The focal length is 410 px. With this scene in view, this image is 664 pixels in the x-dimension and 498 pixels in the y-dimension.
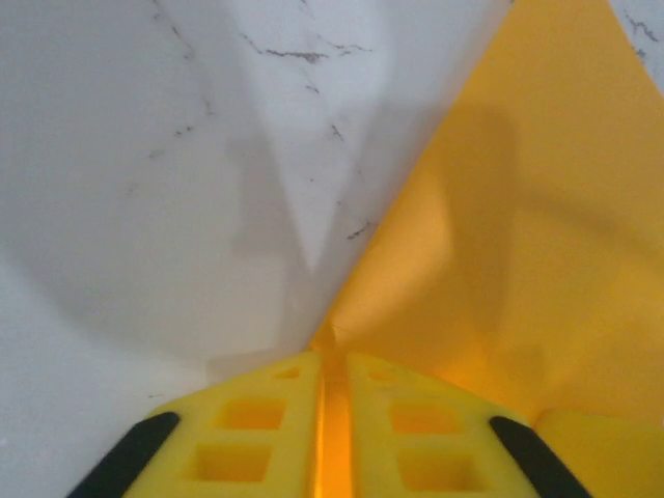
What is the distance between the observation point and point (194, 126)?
0.078 meters

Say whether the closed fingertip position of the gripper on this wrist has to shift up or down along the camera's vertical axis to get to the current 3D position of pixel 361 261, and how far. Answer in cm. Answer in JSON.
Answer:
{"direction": "up", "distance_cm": 2.6}

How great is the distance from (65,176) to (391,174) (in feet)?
0.214

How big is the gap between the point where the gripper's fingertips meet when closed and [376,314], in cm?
1.7

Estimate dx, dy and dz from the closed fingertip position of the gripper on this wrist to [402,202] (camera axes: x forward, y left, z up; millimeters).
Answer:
(0, -16, 40)

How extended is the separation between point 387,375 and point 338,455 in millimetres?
30

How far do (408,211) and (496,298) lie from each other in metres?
0.038

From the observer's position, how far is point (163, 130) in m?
0.076

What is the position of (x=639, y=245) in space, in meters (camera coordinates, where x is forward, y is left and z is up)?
(0.129, -0.100, 0.001)

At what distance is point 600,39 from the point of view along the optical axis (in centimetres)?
11.0

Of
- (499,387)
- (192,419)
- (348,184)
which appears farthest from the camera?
(499,387)

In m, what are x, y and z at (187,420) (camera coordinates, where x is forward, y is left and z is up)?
(0.062, 0.022, -0.027)

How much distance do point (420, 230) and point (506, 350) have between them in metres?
0.047

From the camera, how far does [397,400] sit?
0.069 meters

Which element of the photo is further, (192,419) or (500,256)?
(500,256)

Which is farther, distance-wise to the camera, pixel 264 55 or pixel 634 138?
pixel 634 138

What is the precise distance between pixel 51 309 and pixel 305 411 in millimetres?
49

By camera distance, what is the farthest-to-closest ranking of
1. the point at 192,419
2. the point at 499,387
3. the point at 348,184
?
the point at 499,387, the point at 348,184, the point at 192,419

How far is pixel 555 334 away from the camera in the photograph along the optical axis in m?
0.121

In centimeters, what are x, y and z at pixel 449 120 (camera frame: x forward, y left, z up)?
(9.7, -2.9, 3.0)

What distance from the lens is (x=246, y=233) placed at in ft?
0.276

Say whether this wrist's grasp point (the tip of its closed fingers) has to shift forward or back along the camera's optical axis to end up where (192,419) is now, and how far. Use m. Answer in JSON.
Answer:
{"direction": "back", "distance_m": 0.033}

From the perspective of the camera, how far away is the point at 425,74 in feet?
0.309

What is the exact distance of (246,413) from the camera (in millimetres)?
71

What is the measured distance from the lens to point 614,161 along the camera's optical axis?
11.9 centimetres

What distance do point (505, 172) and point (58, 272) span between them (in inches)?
4.05

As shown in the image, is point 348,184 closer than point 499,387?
Yes
